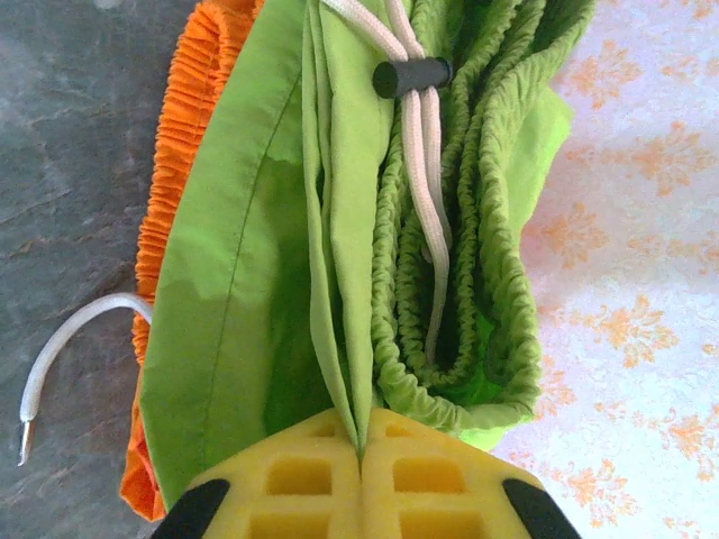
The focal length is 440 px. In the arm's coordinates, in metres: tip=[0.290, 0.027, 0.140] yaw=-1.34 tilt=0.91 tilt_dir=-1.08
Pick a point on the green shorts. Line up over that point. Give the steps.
Green shorts: pixel (254, 281)
Where the gripper would land: (284, 391)
Offset right in the image ≈ -0.003 m
Offset up in the image ≈ 0.028 m
Image right, in the arm's axes = (cos(yaw), sin(yaw)) = (cos(-1.34), sin(-1.34)) = (0.229, -0.973)
Image up, in the arm's axes = (-sin(yaw), cos(yaw)) = (0.973, 0.229)
Move = offset right × image right + offset up × image up = -0.003 × (0.229, -0.973) + 0.028 × (0.973, 0.229) = (0.027, 0.009) m
Target = tip + move = (0.290, 0.027) + (0.027, 0.009) = (0.317, 0.036) m
Length of the move = √(0.027² + 0.009²) = 0.028 m
Lined up to begin with (within 0.02 m)? 0.028 ≥ 0.02, so no
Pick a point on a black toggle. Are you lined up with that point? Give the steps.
Black toggle: pixel (411, 76)
Where the gripper would land: (284, 391)
Offset right in the image ≈ 0.033 m
Offset up in the image ≈ 0.076 m
Image right, in the arm's axes = (cos(yaw), sin(yaw)) = (cos(-1.34), sin(-1.34)) = (0.229, -0.973)
Image up, in the arm's axes = (-sin(yaw), cos(yaw)) = (0.973, 0.229)
Move = offset right × image right + offset up × image up = 0.033 × (0.229, -0.973) + 0.076 × (0.973, 0.229) = (0.082, -0.015) m
Target = tip + move = (0.290, 0.027) + (0.082, -0.015) = (0.372, 0.012) m
Length of the move = √(0.082² + (-0.015)²) = 0.083 m
Lined up (within 0.02 m)? 0.083 ≥ 0.02, so no
